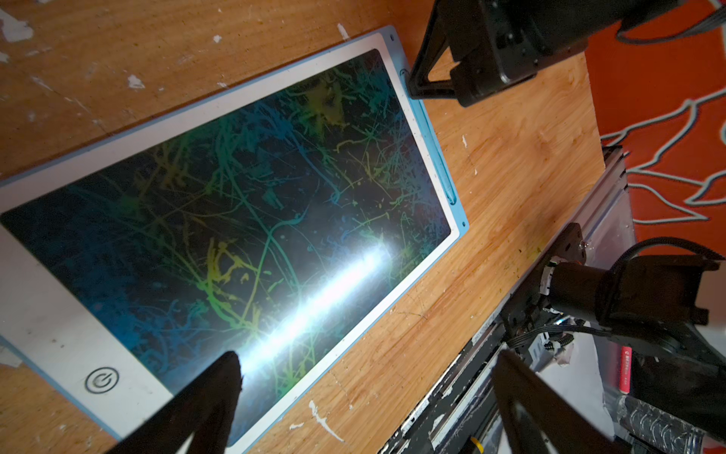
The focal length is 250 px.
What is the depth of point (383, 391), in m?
0.228
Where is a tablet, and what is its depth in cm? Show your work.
Pixel: (243, 227)
Edge pixels: (169, 114), (289, 407)
Size in the image = sqrt((289 - 169)^2 + (407 - 114)^2) = 317 px
Actual size ≈ 19.5 cm
Distance from the camera = focal length * actual size / size in the image = 250 * 19.5 / 317 = 15.4 cm
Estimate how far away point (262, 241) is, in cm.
16.9
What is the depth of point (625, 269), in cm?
27.7
